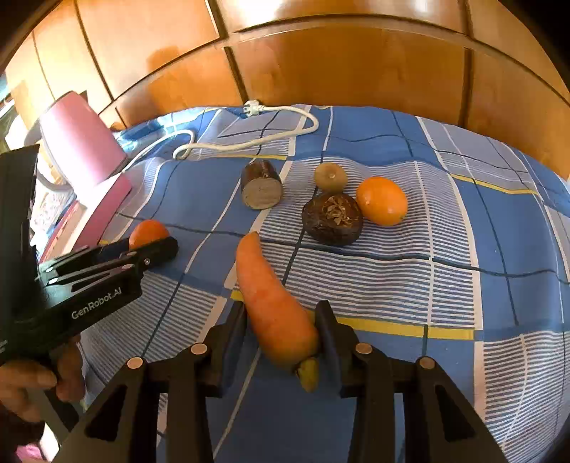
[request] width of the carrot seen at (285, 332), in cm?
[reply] 2.6 cm
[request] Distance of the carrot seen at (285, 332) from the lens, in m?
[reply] 0.092 m
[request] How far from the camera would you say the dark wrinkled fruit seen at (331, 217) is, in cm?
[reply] 13.5 cm
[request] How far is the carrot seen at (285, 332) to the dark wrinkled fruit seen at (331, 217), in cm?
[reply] 7.7 cm
